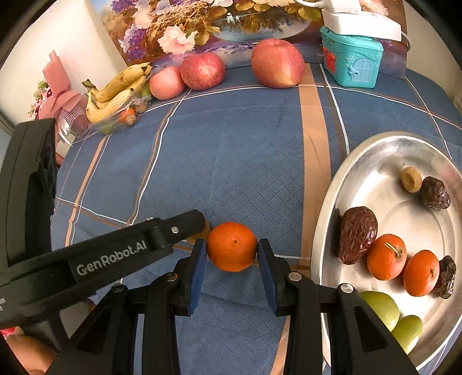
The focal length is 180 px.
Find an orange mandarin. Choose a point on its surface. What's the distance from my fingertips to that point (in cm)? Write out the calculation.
Where the fingertips would meet: pixel (231, 246), depth ~ 12.9 cm
Orange mandarin: pixel (231, 246), depth ~ 11.2 cm
Forward = object depth - fingertip depth = 11.2 - 12.9 = -1.7 cm
Right of the fingertips ~ 0.0 cm
Down from the fingertips ~ -0.5 cm
Total distance = sqrt(forward**2 + right**2 + down**2) = sqrt((-1.7)**2 + 0.0**2 + (-0.5)**2) = 1.8 cm
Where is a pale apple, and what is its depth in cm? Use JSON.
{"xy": [166, 82], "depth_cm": 25.1}
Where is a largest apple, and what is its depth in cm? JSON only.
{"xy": [277, 63], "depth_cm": 16.7}
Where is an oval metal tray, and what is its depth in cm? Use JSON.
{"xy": [375, 161], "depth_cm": 11.6}
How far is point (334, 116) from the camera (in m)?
0.158
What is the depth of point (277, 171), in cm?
16.0
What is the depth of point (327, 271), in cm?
10.2
